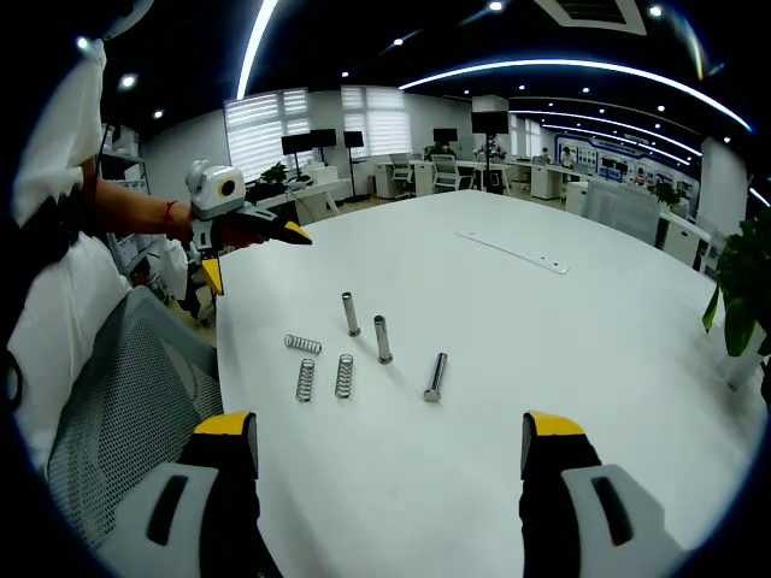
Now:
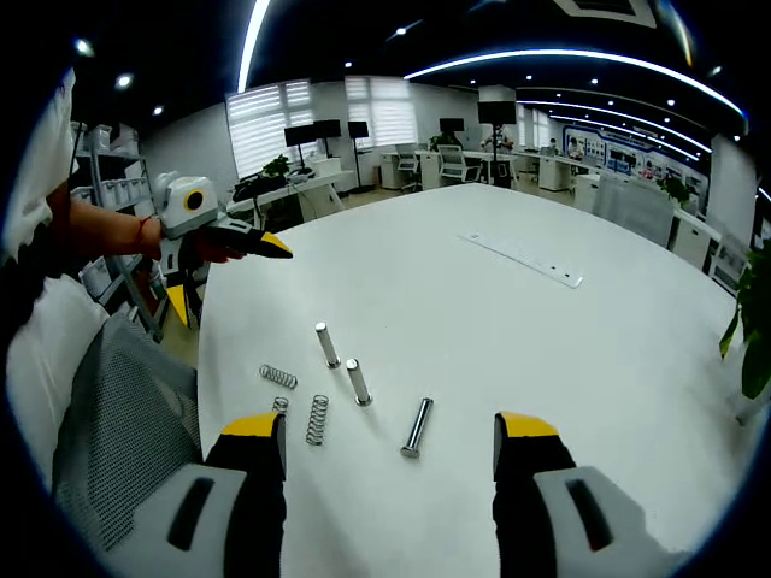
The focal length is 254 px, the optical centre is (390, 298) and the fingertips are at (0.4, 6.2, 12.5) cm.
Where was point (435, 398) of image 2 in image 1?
[448, 352]
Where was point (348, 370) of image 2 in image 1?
[377, 324]
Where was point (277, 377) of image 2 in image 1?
[302, 344]
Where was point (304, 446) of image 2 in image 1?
[333, 398]
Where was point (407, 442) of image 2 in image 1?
[429, 387]
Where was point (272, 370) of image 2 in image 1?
[297, 339]
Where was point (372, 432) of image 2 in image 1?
[395, 384]
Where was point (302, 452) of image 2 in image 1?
[331, 405]
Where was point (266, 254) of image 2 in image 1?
[288, 240]
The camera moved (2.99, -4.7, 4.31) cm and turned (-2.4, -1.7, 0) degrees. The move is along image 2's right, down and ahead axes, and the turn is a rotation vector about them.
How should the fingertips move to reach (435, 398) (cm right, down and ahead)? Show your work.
Match in image 1: (448, 352)
Lens distortion: small
With the camera's turn undone = (448, 352) rotated by (2.4, 1.7, 0) degrees = (455, 341)
Parallax in y = 341 - 398 = -57 px
Pixels from centre = 341 - 298 = 43 px
Depth = (focal length * move down - pixels from centre * move ahead) / parallax = (254 * (-4.7) - 43 * 4.31) / (-57) = (-1193.8 - 185.33) / (-57) = -1379.13 / (-57) = 24.2 cm
Right of the camera ≈ 4.5 cm
Down from the camera ≈ 10.3 cm
Offset = (right, down, depth) - fingertips = (4.5, 10.3, 24.2) - (0.4, 6.2, 12.5) = (4.1, 4.1, 11.7) cm
Between the fingers? no
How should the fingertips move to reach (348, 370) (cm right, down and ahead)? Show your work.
Match in image 1: (377, 324)
Lens distortion: small
With the camera's turn undone = (377, 324) rotated by (2.4, 1.7, 0) degrees = (385, 313)
Parallax in y = 313 - 370 = -57 px
Pixels from centre = 313 - 298 = 15 px
Depth = (focal length * move down - pixels from centre * move ahead) / parallax = (254 * (-4.7) - 15 * 4.31) / (-57) = (-1193.8 - 64.65) / (-57) = -1258.45 / (-57) = 22.1 cm
Right of the camera ≈ -3.7 cm
Down from the camera ≈ 6.6 cm
Offset = (right, down, depth) - fingertips = (-3.7, 6.6, 22.1) - (0.4, 6.2, 12.5) = (-4.1, 0.4, 9.6) cm
Between the fingers? no
